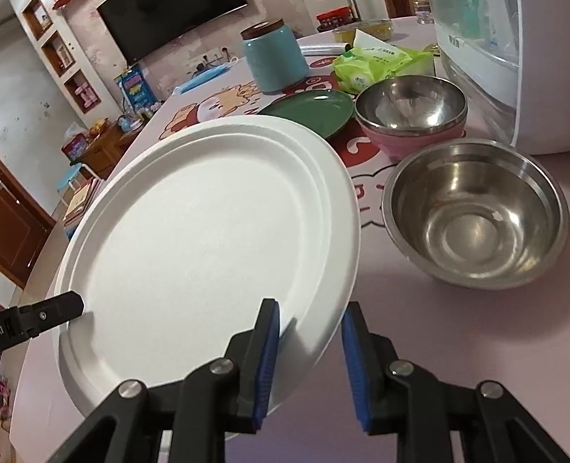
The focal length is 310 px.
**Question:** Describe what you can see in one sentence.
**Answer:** Black gripper fingers are around a big white plate above a table that also holds metal bowls, a dark green plate and a blue-grey container, with a room in the background.

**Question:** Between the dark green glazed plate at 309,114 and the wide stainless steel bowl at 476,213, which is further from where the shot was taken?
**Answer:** The dark green glazed plate.

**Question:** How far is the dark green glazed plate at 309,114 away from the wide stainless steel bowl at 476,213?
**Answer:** 290 mm.

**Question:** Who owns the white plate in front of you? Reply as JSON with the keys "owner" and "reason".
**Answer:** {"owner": null, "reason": "I can't tell who owns the plate from a photo."}

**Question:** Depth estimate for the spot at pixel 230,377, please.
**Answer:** 73 mm.

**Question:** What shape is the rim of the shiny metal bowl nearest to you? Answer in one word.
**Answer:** Round

